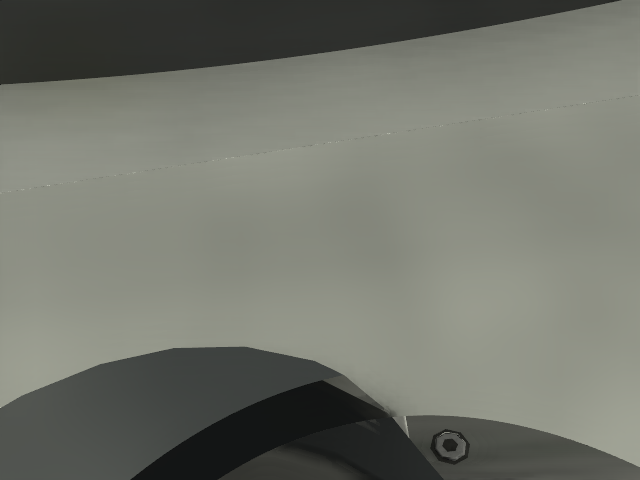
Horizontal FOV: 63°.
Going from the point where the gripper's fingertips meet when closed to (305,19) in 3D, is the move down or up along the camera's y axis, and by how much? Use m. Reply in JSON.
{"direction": "up", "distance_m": 0.035}

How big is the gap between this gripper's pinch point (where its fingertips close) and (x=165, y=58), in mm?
70

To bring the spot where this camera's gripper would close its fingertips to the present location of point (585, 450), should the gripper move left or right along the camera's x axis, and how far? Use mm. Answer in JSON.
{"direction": "right", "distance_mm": 34}

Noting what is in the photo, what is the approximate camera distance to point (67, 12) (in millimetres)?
96

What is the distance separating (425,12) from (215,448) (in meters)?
0.096

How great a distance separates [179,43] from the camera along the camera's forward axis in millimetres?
100

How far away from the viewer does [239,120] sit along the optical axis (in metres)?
0.078

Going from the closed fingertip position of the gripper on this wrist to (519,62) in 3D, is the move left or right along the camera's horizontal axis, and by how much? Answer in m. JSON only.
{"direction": "right", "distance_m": 0.033}

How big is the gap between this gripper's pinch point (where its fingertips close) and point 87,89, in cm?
7.6

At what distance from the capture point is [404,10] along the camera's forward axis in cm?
9.7

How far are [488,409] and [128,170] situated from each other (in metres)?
0.061

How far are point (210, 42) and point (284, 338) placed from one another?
9.0cm

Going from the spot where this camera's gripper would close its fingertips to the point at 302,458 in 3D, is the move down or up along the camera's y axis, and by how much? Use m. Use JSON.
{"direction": "down", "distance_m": 0.017}

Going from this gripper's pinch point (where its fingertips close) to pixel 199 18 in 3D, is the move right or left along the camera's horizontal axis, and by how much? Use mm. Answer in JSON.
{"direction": "left", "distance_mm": 20}

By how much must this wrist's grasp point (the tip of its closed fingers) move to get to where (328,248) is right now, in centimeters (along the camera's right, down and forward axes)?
(0.3, 0.7, -13.0)

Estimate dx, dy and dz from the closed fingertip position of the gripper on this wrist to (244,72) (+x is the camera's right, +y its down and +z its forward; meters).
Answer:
(-0.012, -0.025, -0.061)

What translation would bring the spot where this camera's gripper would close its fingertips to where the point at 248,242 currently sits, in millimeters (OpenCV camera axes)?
(-2, 7, -129)

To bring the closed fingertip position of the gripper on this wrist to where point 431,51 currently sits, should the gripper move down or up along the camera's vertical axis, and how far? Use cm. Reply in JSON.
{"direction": "up", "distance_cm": 2.7}

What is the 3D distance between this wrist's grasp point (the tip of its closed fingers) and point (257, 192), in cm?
12.4

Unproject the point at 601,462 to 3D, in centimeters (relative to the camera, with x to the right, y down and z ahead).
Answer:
(3.3, 2.6, 6.1)
